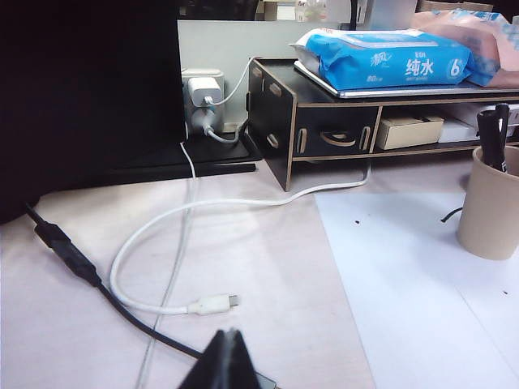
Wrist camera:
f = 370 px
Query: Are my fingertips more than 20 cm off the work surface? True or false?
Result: False.
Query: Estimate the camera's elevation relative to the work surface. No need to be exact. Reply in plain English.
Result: The camera is at 23 cm.
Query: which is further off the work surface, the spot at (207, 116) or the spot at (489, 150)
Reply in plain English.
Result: The spot at (489, 150) is higher.
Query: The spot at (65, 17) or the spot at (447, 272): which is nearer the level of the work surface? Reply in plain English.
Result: The spot at (447, 272) is lower.
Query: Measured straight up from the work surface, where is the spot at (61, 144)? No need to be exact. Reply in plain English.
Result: It's 9 cm up.
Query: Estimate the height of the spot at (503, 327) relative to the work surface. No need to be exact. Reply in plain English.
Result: It's 0 cm up.
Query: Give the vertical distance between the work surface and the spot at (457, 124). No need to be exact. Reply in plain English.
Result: It's 6 cm up.
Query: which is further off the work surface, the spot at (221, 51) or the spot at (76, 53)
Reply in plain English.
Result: It's the spot at (76, 53).
